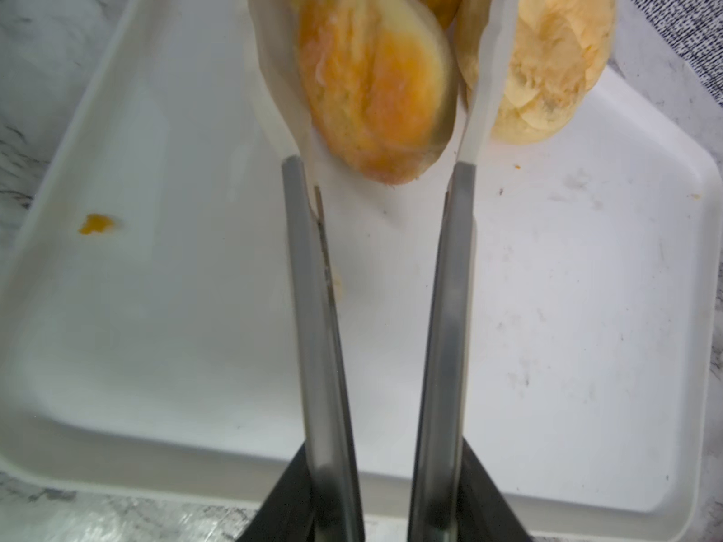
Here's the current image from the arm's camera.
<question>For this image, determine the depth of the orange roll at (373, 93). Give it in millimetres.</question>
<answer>It's roughly 98 millimetres from the lens.</answer>
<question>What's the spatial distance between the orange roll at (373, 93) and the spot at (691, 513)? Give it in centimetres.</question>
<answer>I'd say 34.2 centimetres.</answer>
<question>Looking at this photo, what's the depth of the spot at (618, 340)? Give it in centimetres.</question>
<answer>19.2 centimetres.</answer>
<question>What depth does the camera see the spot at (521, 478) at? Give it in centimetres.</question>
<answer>Looks like 16.3 centimetres.</answer>
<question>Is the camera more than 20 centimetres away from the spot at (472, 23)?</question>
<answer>no</answer>
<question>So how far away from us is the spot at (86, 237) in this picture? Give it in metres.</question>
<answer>Close to 0.115 metres.</answer>
